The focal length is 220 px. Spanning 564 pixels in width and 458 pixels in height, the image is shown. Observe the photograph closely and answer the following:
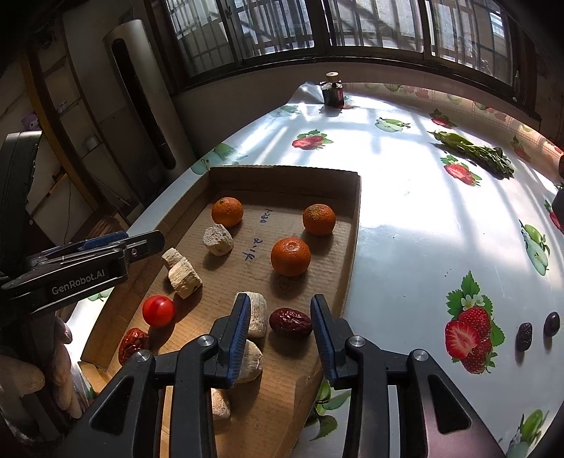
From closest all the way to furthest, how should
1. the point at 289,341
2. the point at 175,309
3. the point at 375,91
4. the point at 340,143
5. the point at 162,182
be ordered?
the point at 289,341, the point at 175,309, the point at 340,143, the point at 375,91, the point at 162,182

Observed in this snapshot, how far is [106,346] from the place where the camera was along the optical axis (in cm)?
15.4

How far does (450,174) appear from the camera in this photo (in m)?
0.233

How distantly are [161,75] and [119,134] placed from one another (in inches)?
23.63

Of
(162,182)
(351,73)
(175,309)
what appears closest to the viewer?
(175,309)

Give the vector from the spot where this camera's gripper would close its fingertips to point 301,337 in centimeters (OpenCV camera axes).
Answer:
(1.5, 3.0, 1.3)

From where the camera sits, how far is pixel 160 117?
1.314 m

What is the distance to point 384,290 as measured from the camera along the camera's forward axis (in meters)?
0.161

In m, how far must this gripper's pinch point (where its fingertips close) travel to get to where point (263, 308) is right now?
0.028

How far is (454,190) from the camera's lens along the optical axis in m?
0.213

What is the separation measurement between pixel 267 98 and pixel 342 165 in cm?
124.1

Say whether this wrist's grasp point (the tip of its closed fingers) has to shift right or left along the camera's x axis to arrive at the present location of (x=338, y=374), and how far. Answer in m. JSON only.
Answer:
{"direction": "right", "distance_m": 0.020}

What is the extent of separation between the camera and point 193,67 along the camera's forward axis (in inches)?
52.59

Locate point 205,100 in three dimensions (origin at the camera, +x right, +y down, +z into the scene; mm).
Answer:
(-571, -1118, 1359)

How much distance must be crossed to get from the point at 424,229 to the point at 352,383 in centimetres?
18.8

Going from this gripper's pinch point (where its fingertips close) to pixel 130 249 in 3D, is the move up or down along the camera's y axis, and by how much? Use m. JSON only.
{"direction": "up", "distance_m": 0.032}

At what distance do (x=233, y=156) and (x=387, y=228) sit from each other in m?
0.281

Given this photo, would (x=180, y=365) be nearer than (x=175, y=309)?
Yes

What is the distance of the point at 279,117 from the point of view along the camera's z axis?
447 mm

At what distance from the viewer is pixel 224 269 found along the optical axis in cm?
20.3

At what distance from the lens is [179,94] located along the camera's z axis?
1378mm

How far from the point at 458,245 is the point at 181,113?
2.092 meters

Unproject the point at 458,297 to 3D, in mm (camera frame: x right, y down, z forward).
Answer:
(157, 48, 136)

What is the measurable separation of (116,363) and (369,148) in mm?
448

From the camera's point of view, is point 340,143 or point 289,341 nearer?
point 289,341

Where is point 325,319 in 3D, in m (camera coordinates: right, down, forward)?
(0.021, 0.034, 0.092)

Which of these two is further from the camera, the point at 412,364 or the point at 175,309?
the point at 175,309
